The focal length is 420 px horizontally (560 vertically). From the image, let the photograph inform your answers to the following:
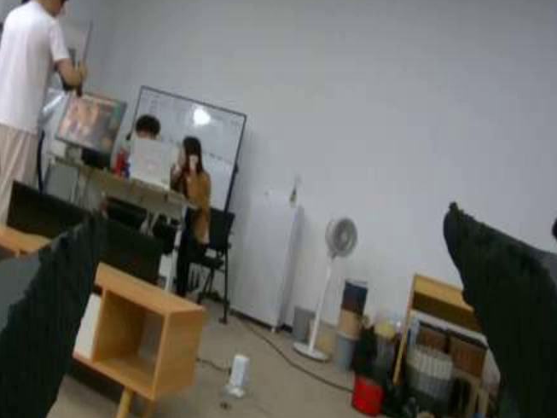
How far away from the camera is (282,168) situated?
4671 millimetres

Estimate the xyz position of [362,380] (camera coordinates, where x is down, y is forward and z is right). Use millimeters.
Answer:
(844, 2750, 547)

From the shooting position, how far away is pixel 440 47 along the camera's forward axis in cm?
442.2

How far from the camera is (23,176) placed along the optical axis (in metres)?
2.512

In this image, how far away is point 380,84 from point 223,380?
3.079 metres

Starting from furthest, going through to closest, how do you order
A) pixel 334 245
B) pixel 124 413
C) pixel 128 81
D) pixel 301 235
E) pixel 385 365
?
pixel 128 81 > pixel 301 235 > pixel 334 245 > pixel 385 365 > pixel 124 413

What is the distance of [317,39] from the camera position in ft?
15.608

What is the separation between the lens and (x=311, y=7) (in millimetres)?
4824

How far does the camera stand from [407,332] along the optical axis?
3260 millimetres

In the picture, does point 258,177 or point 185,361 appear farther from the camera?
point 258,177

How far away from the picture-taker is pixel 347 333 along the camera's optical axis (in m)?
3.726

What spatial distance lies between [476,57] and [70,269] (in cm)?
481.5

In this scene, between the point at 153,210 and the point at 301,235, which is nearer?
the point at 153,210

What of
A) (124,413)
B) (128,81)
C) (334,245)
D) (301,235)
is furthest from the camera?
(128,81)

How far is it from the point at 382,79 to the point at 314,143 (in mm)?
860

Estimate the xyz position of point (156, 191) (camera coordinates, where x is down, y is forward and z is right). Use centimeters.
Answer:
(-9.3, 291.9, -87.7)

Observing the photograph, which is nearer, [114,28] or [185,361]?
[185,361]

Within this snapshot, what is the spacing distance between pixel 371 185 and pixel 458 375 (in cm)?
160.5

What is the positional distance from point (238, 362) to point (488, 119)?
3.249m

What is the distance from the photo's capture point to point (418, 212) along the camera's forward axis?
13.998 ft

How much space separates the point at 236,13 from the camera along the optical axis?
5048 mm

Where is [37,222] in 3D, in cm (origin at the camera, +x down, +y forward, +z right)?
(5.0, 201.4, -123.0)

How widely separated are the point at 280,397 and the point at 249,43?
343.0 cm
